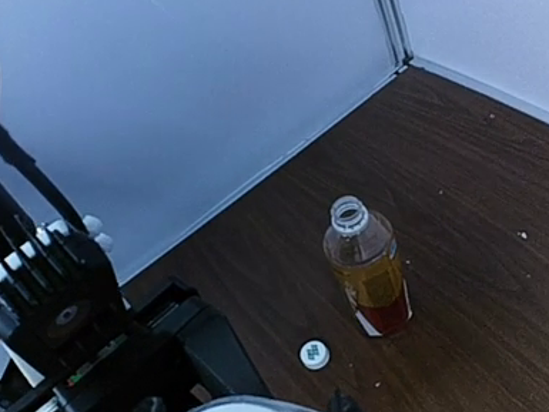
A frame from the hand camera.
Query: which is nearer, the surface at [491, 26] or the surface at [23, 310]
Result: surface at [23, 310]
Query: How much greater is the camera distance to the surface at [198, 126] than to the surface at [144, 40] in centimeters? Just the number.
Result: 10.5
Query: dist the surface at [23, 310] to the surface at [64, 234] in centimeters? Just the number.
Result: 2.2
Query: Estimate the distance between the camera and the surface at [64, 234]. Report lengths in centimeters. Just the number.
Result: 11.4
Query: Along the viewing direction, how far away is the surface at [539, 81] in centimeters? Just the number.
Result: 59.8
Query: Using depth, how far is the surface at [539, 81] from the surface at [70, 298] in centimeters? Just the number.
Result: 67.3
